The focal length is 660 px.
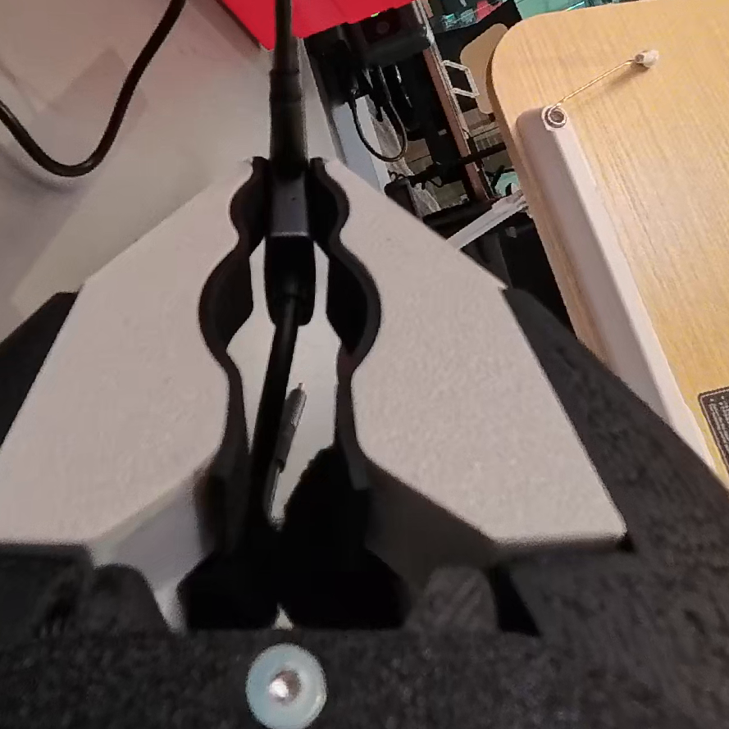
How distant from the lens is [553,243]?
33.9 centimetres

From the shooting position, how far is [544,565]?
0.069 m

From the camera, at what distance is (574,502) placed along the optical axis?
74 millimetres

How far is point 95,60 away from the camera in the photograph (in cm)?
18.7

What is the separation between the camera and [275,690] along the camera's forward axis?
0.190 ft

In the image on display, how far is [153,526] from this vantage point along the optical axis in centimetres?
6.9

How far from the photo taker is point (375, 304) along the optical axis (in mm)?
94

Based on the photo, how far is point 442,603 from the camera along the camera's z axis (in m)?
0.064

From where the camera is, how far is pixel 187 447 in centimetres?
7.4
